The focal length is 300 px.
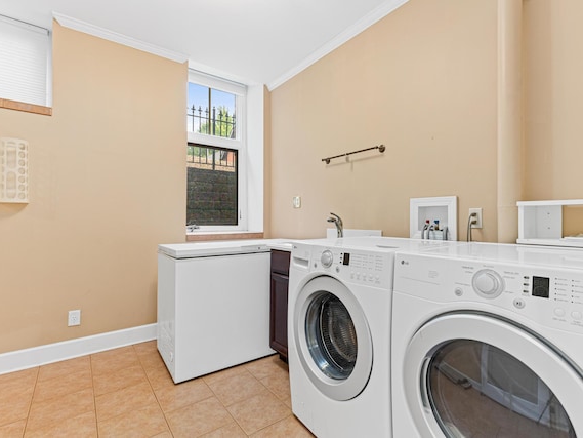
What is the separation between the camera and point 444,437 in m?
0.91

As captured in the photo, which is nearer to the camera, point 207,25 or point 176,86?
point 207,25

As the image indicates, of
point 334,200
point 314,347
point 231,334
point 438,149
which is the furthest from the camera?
point 334,200

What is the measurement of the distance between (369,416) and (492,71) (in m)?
1.71

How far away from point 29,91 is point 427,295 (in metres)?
3.02

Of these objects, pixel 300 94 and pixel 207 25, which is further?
pixel 300 94

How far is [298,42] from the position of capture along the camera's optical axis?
2.52 meters

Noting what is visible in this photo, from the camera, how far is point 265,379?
6.38 ft

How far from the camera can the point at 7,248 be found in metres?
2.13

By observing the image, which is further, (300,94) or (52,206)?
(300,94)

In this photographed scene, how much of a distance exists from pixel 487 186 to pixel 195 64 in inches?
108

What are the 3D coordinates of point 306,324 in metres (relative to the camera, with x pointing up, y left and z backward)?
(-0.51, -0.08, -1.46)

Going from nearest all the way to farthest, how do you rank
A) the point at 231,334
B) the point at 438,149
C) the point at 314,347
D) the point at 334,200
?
the point at 314,347
the point at 438,149
the point at 231,334
the point at 334,200

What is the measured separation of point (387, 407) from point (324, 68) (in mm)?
2487

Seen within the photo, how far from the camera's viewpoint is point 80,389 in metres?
1.87

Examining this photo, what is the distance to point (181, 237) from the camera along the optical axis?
9.11 ft

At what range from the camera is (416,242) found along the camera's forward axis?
153cm

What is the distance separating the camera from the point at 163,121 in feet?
8.92

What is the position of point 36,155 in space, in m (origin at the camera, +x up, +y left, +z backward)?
(0.44, 1.78, -2.21)

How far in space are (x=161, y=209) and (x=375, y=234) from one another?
5.99 ft

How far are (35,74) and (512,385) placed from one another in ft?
11.0

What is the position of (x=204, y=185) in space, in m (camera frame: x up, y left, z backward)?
(0.35, 0.90, -3.20)

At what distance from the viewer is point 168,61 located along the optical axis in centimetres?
274
